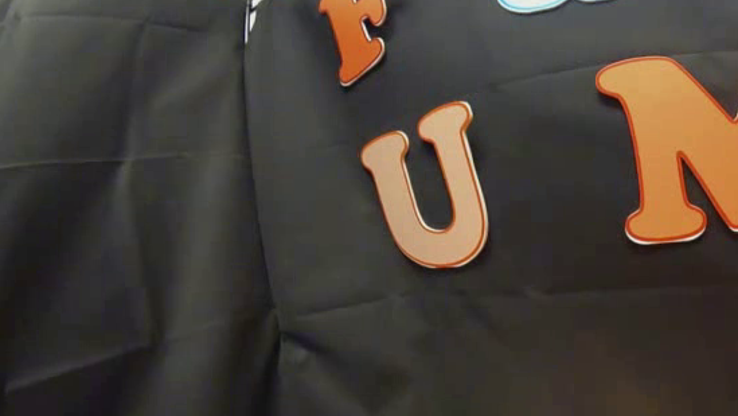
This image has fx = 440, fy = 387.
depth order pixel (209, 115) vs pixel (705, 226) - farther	pixel (209, 115)
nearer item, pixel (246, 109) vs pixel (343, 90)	pixel (343, 90)
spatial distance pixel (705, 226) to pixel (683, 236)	4 cm
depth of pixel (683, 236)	48 cm
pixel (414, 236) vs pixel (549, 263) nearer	pixel (549, 263)
